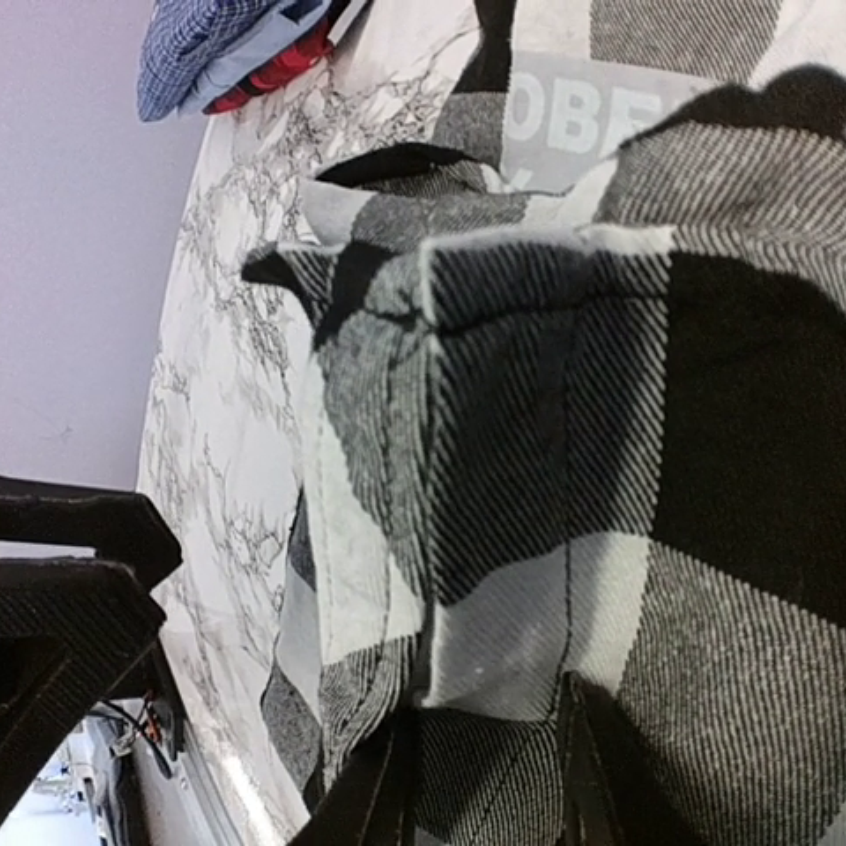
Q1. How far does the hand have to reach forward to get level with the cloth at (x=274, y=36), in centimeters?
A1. About 23.2 centimeters.

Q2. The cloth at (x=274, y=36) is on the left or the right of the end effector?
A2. Left.

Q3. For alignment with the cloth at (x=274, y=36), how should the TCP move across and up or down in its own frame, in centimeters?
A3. 9.6 centimeters to the left, 14.6 centimeters up.

